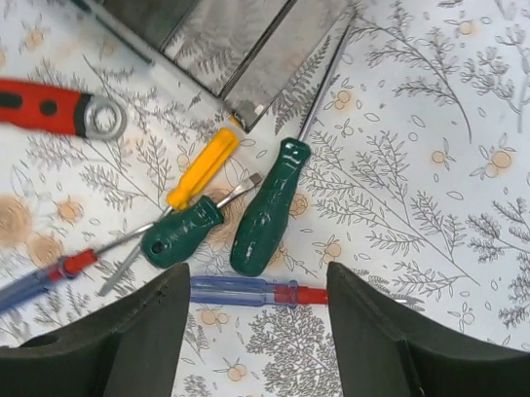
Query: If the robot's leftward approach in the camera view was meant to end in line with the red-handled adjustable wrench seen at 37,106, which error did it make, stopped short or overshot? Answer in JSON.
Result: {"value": "stopped short"}
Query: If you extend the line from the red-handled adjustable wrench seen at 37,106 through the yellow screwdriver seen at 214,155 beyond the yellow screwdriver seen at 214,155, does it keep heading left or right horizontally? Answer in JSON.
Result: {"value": "right"}
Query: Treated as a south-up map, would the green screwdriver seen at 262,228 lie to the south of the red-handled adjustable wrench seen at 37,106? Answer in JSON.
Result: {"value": "no"}
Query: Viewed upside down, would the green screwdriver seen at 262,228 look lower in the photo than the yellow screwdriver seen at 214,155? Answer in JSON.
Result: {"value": "no"}
